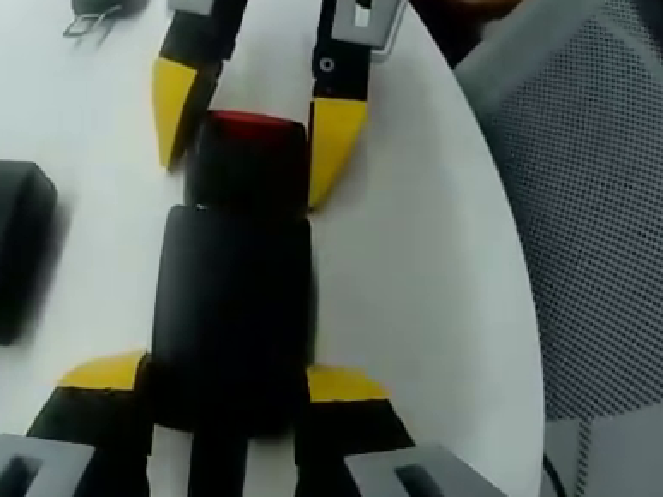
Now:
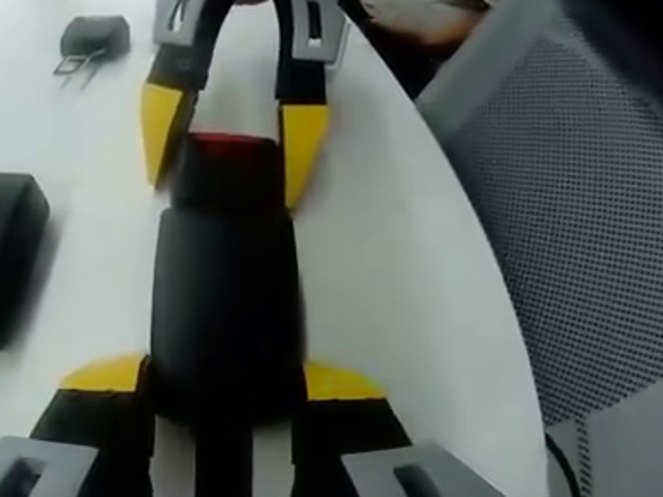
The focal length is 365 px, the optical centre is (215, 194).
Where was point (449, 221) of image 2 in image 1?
[479, 214]
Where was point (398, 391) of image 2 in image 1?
[404, 396]
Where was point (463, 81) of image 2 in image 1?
[504, 57]
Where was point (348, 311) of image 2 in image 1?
[365, 312]
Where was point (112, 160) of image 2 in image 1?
[124, 134]
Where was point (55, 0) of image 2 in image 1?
out of view
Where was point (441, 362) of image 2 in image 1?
[452, 371]
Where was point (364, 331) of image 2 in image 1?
[379, 335]
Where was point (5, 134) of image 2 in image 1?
[14, 105]
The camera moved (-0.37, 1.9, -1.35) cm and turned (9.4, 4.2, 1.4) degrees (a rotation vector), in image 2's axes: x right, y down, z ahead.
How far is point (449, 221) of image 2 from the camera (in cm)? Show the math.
Same point in image 1: (479, 214)
Lens distortion: too large to triangulate
Depth by eye: about 18.2 cm
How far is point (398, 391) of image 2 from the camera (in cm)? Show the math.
Same point in image 1: (404, 396)
Lens distortion: too large to triangulate
Depth by eye: about 12.0 cm
